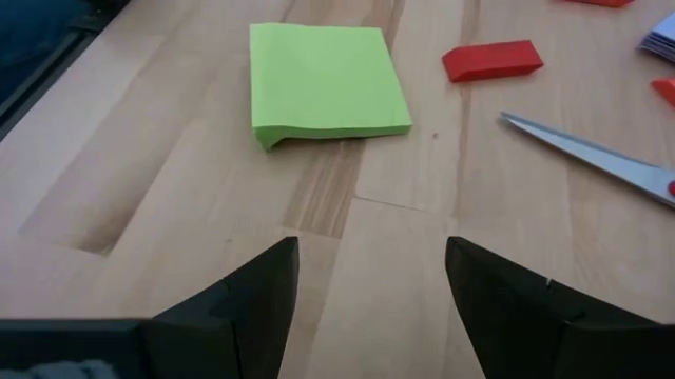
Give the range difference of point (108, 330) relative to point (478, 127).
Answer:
-13.4 cm
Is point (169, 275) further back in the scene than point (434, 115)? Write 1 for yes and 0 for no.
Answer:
0
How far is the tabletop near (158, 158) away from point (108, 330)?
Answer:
15.0 cm
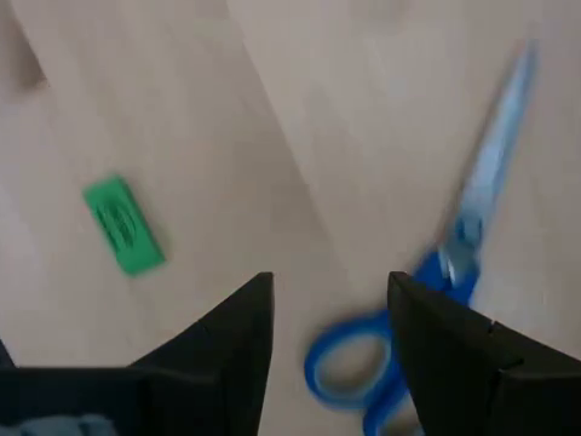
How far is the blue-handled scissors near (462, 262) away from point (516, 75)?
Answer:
8.6 cm
